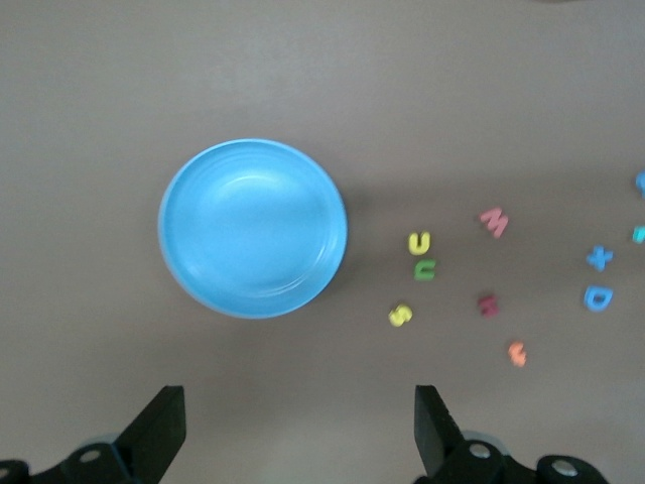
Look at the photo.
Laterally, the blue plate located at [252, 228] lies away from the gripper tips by 0.07 m to the left.
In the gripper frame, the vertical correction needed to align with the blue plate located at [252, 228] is 0.06 m up.
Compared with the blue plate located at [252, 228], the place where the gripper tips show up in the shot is lower.
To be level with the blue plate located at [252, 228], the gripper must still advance 0.28 m.
